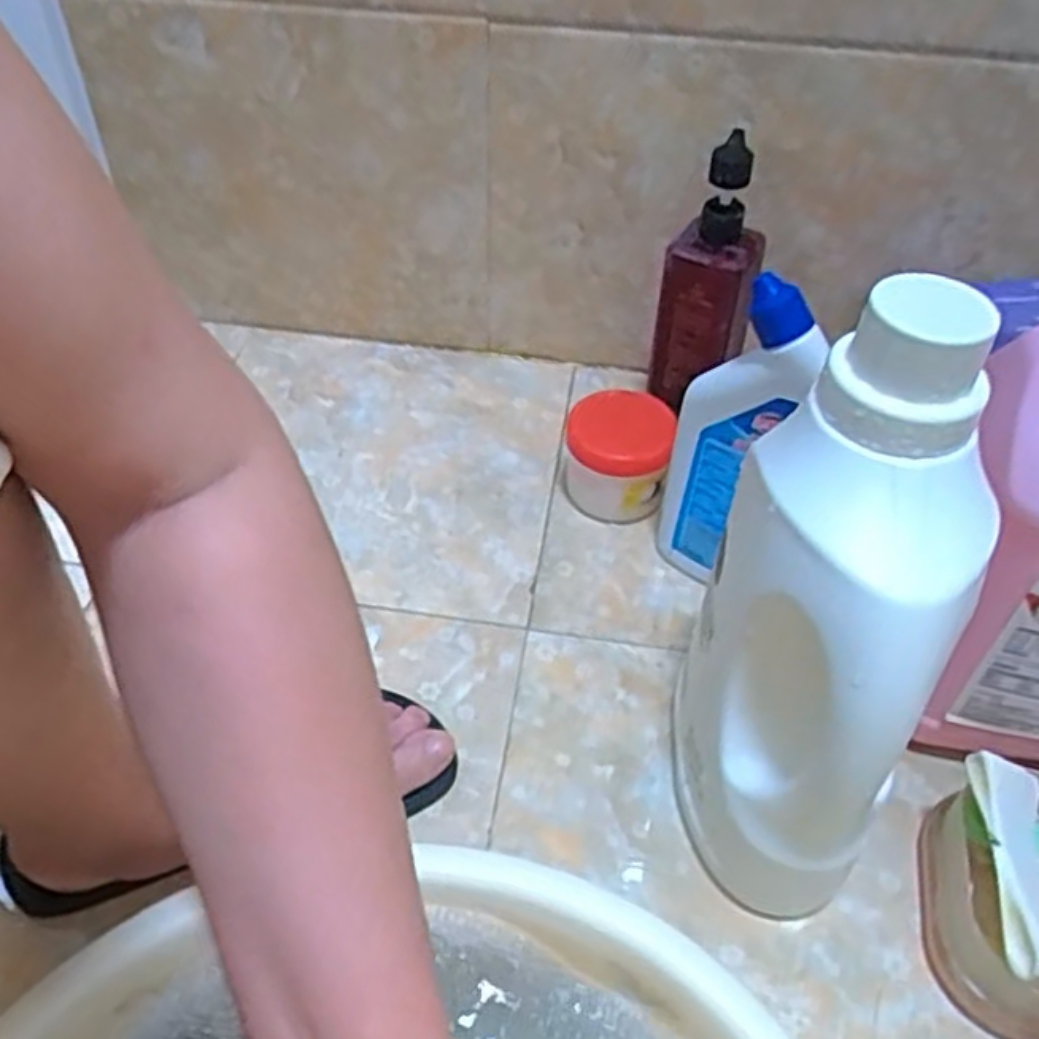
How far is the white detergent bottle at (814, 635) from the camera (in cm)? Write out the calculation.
Edge pixels: (945, 276), (736, 901)
Actual size ~ 30.9 cm
Size in pixels = sqrt((945 - 736)**2 + (901 - 276)**2) = 659 px
Focal length ~ 930 px
Distance from the camera = focal length * actual size / size in pixels = 930 * 30.9 / 659 = 43.6 cm
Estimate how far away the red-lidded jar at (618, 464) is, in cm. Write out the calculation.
Edge pixels: (618, 388), (618, 524)
Actual size ~ 10.3 cm
Size in pixels = 524 - 388 = 136 px
Distance from the camera = focal length * actual size / size in pixels = 930 * 10.3 / 136 = 70.4 cm
